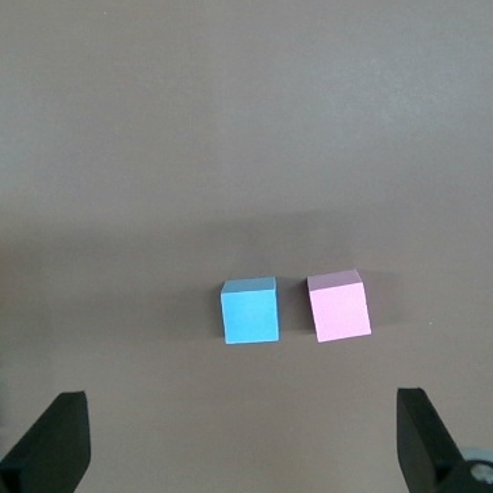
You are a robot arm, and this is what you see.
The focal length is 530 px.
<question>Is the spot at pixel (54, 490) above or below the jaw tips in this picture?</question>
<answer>The spot at pixel (54, 490) appears below the jaw tips in the picture.</answer>
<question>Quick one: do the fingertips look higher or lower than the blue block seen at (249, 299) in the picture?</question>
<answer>In the picture, the fingertips appear lower than the blue block seen at (249, 299).</answer>
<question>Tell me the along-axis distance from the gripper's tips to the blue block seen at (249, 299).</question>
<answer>I'd say 16.4 inches.</answer>
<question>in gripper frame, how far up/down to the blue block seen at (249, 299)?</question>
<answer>It's 3.6 inches down in the gripper's frame.</answer>
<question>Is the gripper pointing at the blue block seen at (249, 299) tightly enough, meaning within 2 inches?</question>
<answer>no</answer>
